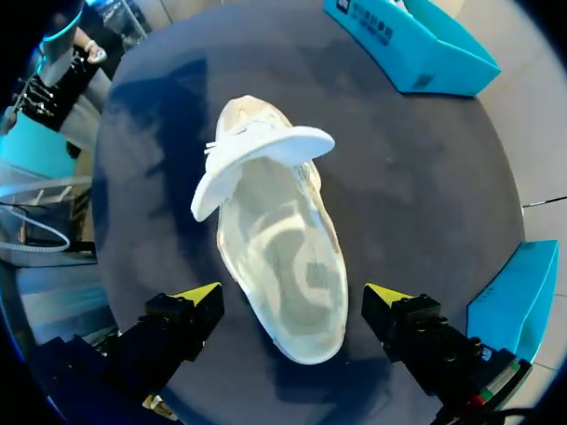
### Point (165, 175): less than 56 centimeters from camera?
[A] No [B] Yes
[B] Yes

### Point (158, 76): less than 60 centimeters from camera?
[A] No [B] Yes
[B] Yes

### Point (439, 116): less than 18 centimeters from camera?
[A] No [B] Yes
[A] No

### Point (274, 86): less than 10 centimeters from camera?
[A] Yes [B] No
[B] No

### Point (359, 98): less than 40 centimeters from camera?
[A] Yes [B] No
[A] Yes

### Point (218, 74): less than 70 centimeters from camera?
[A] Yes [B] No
[A] Yes

